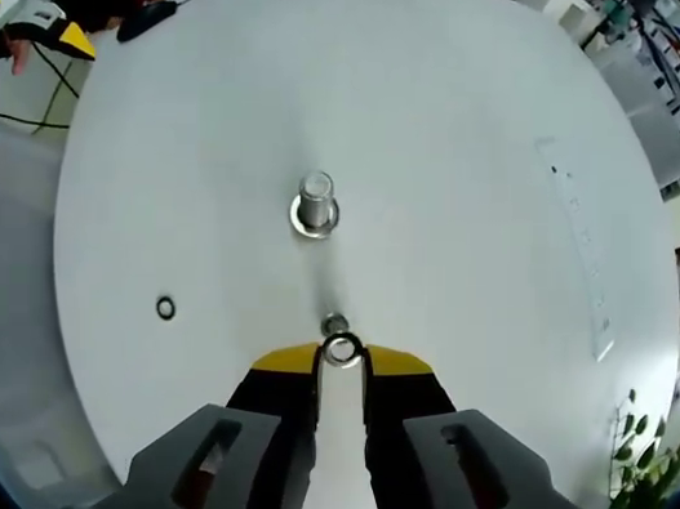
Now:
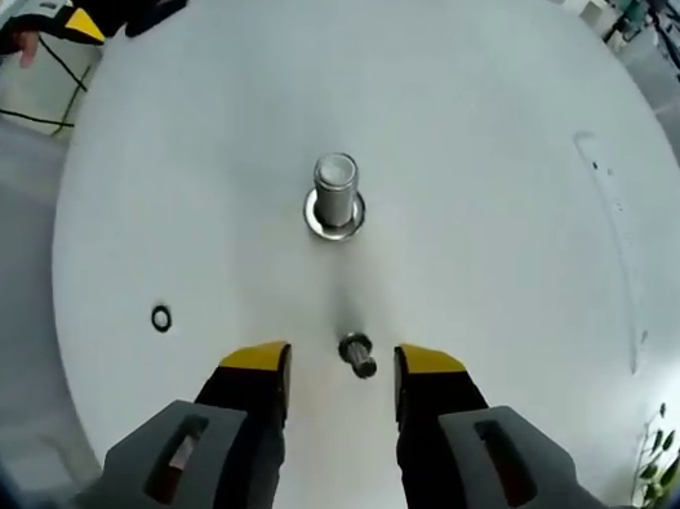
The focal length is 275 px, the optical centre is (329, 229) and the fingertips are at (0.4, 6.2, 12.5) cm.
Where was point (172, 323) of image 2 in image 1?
[175, 312]
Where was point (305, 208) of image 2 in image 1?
[289, 210]
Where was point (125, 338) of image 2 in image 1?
[130, 327]
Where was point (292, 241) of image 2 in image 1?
[278, 239]
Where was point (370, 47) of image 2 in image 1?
[349, 59]
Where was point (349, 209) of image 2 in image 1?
[326, 212]
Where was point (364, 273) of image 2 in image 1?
[341, 267]
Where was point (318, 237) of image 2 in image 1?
[300, 236]
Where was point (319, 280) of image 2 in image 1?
[301, 273]
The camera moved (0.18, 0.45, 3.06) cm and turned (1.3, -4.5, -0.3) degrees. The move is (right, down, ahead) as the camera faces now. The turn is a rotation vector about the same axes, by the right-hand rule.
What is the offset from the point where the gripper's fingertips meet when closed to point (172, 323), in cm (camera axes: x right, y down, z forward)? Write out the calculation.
In image 1: (175, 312)
Lens distortion: noticeable, but triangulation still works here
Without the rotation = (175, 312) rotated by (-1.3, 4.5, 0.3) degrees = (201, 315)
Parallax in x = 201 − 172 = 29 px
Pixels from centre = 201 − 329 = -128 px
Depth = (focal length × move right − pixels from centre × move ahead) / parallax = (275 × 0.18 − (-128) × 3.06) / 29 = (49.5 − (-391.68)) / 29 = 441.18 / 29 = 15.2 cm
Right of the camera ≈ -10.4 cm
Down from the camera ≈ 6.2 cm
From the fingertips = (right, down, depth) − fingertips = (-10.4, 6.2, 15.2) − (0.4, 6.2, 12.5) = (-10.8, 0.0, 2.7) cm
Between the fingers? no
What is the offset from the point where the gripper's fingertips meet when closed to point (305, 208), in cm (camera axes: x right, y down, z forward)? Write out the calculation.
In image 1: (289, 210)
Lens distortion: small
Without the rotation = (289, 210) rotated by (-1.3, 4.5, 0.3) degrees = (311, 216)
Parallax in y = 216 − 208 = 8 px, too small to triangulate
Depth ≈ 16.5 cm
Right of the camera = (x − centre x) × depth / focal length = (305 − 329) × 16.5 / 275 = -1.4 cm
Down from the camera = (y − centre y) × depth / focal length = (208 − 229) × 16.5 / 275 = -1.3 cm
From the fingertips = (right, down, depth) − fingertips = (-1.4, -1.3, 16.5) − (0.4, 6.2, 12.5) = (-1.8, -7.5, 4.0) cm
Between the fingers? no
